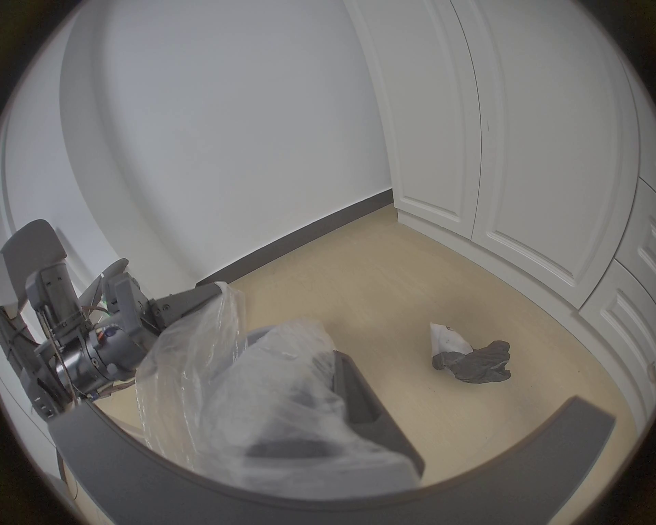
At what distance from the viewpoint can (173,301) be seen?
0.456 ft

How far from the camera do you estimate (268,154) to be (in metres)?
0.653

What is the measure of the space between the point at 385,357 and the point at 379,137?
983mm

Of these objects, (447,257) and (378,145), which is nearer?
(447,257)

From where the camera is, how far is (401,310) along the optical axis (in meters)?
0.489

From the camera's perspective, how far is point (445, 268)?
1.815 feet

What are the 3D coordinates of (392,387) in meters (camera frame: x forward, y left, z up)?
(0.341, -0.148, -0.283)

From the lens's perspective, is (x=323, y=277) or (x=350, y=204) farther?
(x=350, y=204)

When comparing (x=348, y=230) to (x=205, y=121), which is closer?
(x=205, y=121)

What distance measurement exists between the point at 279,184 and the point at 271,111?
31.7 cm

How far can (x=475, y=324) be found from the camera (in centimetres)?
37.7

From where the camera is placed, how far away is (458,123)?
326mm

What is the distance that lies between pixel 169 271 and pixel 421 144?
108.9cm

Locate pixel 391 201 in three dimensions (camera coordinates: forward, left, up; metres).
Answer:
(1.018, -0.389, 0.383)

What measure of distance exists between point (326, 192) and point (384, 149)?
1.348 ft

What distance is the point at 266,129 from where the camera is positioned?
0.598 metres

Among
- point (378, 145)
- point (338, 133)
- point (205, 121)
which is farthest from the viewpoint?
point (378, 145)

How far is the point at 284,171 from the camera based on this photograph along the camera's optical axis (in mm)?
717

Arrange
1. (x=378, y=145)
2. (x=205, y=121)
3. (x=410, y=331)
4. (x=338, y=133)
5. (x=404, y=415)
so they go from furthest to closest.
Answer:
(x=378, y=145)
(x=338, y=133)
(x=205, y=121)
(x=410, y=331)
(x=404, y=415)

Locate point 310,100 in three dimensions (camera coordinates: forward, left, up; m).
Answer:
(0.590, 0.078, 0.698)

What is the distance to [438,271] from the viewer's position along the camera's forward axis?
55.1cm

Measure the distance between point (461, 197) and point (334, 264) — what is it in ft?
1.729

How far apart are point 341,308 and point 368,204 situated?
0.660 m
